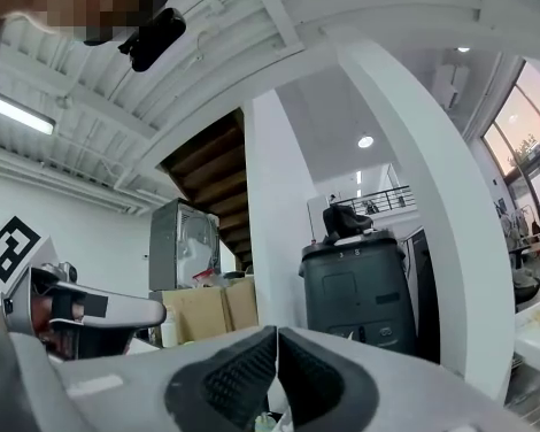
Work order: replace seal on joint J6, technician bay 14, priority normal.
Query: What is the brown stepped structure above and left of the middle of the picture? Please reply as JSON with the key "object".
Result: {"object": "staircase seen from below"}
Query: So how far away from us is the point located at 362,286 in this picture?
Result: 0.722 meters
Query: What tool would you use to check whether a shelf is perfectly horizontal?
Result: A spirit level
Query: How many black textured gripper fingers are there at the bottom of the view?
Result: Two
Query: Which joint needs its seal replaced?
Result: J6
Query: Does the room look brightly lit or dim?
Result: Brightly lit
